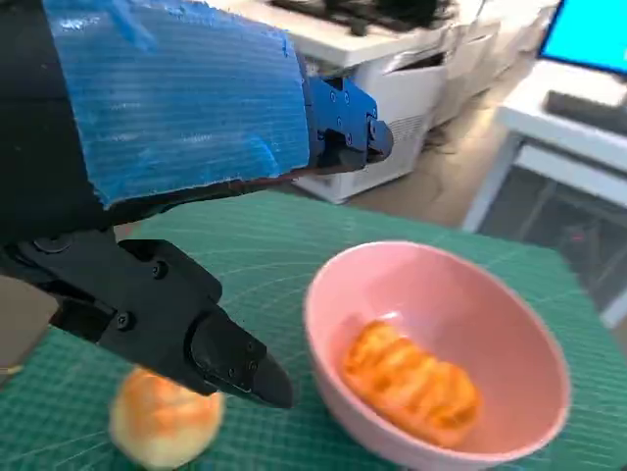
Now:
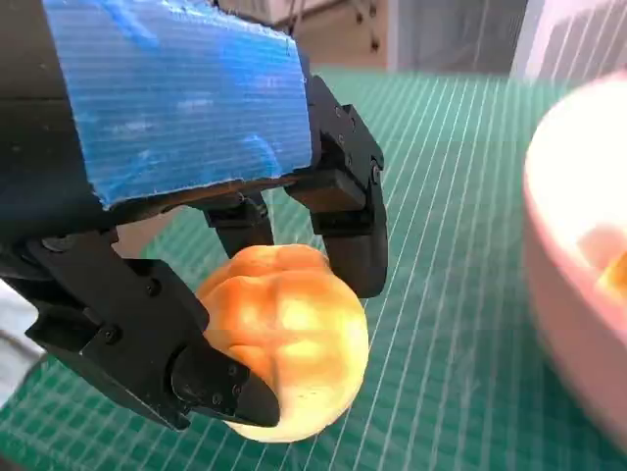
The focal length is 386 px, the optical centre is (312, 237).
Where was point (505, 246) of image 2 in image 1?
hidden
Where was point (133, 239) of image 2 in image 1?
[34, 323]
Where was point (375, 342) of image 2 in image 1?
hidden
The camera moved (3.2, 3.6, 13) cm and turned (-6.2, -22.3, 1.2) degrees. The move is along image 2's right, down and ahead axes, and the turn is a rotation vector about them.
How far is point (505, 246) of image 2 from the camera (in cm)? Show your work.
Same point in image 1: hidden, so can't triangulate
Depth by eye ≈ 23.5 cm
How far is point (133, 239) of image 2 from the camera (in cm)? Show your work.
Same point in image 1: (34, 323)
Lens distortion: small
With the camera's turn undone = (34, 323) rotated by (6.2, 22.3, -1.2) degrees = (223, 273)
Parallax in x = 223 − 133 = 90 px
Pixels from centre = 223 − 312 = -89 px
Depth = (focal length × move right − pixels from centre × move ahead) / parallax = (386 × 3.2 − (-89) × 13) / 90 = (1235.2 − (-1157)) / 90 = 2392.2 / 90 = 26.6 cm
